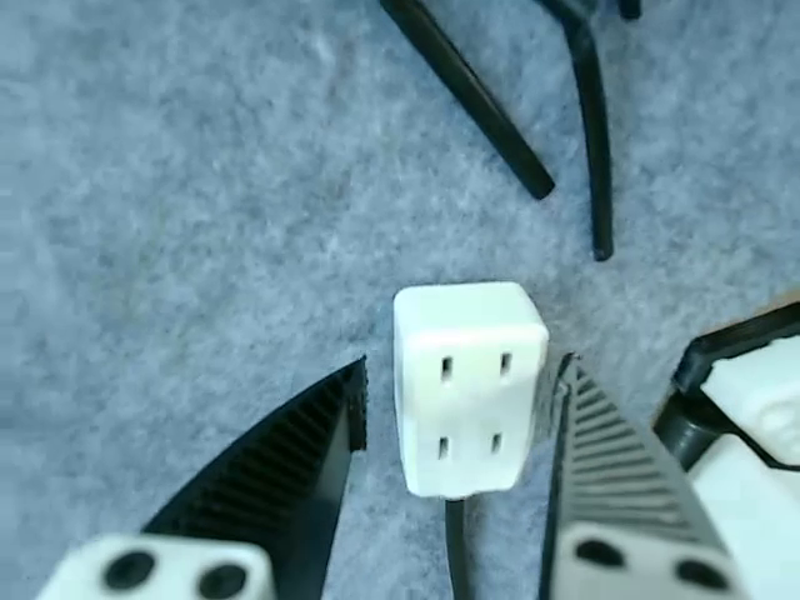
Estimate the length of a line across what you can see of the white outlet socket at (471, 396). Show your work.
Real size ~ 5.0 cm
Edges: (469, 284), (474, 493)
Size in the image = sqrt((474 - 469)**2 + (493 - 284)**2) = 209 px
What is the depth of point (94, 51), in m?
0.092
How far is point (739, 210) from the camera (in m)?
0.124
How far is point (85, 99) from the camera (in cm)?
9.6
